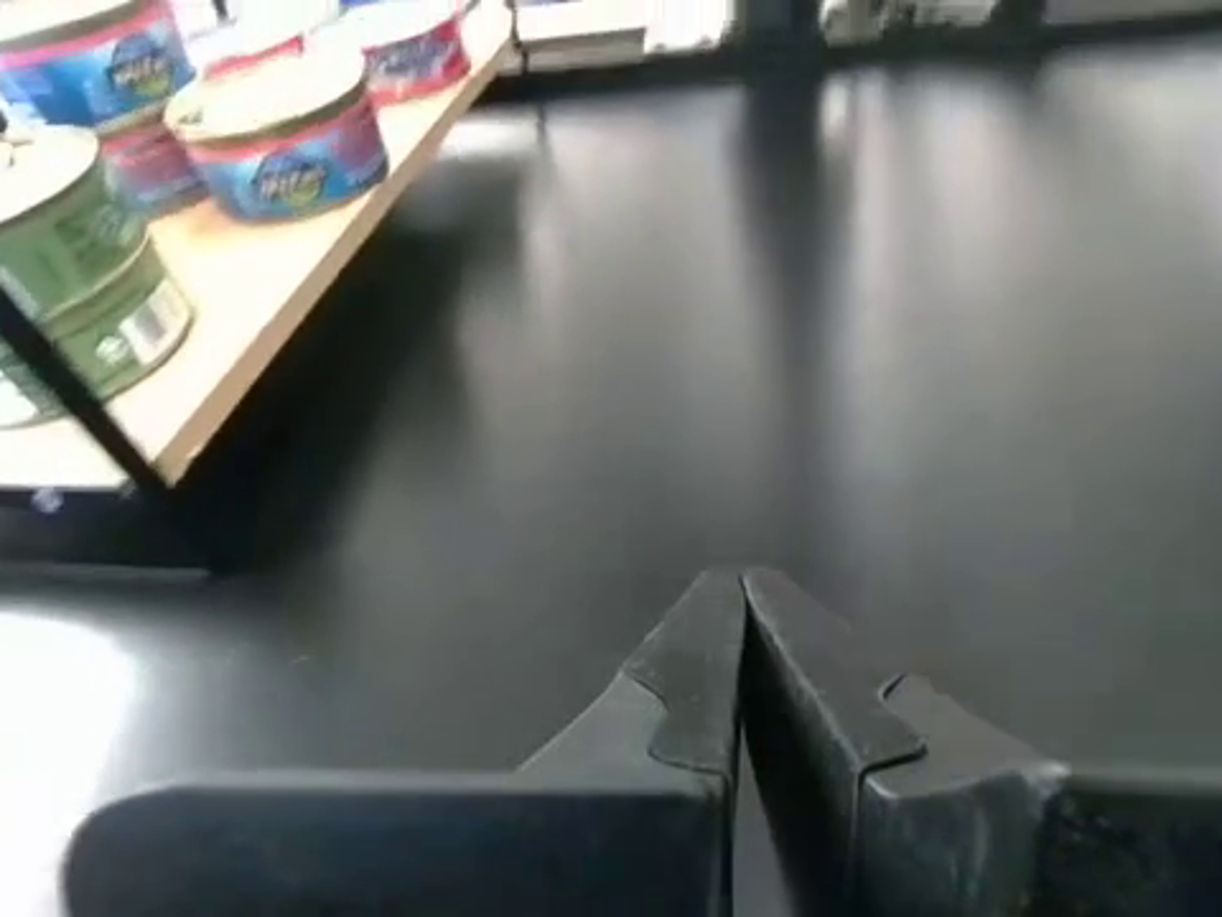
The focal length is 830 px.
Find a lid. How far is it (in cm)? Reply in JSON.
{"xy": [238, 103], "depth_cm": 33.9}
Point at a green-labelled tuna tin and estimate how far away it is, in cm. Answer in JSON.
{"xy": [16, 189], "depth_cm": 24.8}
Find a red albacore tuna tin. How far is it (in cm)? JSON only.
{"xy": [428, 54], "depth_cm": 42.9}
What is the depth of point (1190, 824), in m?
0.035
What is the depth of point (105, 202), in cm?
26.2
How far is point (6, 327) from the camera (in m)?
0.201
